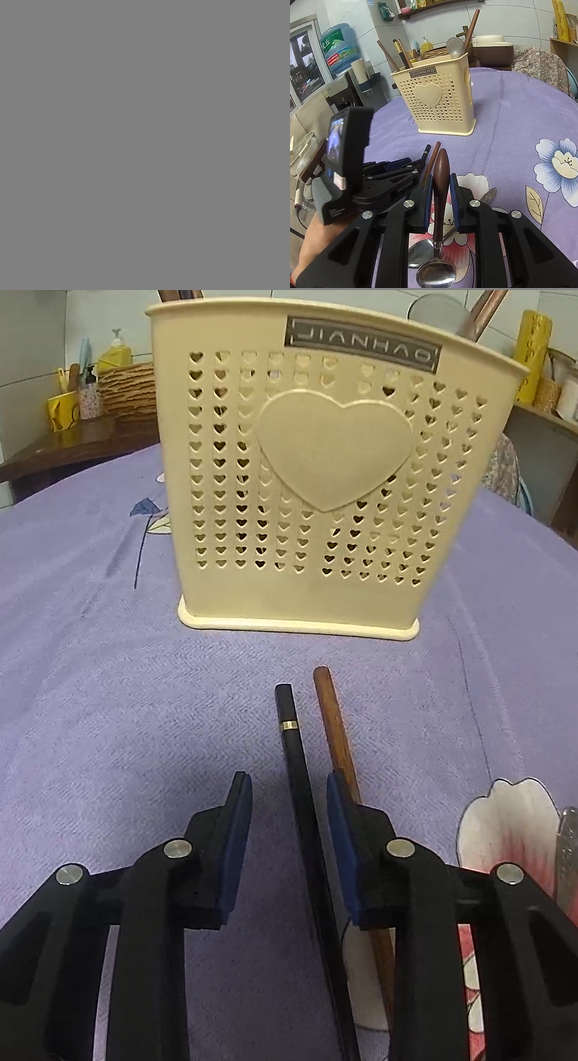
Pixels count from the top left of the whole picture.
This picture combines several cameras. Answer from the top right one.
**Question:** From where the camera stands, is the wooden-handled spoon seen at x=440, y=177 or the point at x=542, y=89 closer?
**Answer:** wooden-handled spoon seen at x=440, y=177

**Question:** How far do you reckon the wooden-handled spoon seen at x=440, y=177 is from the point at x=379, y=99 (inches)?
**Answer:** 41.5

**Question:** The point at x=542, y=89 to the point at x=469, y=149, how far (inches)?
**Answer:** 13.6

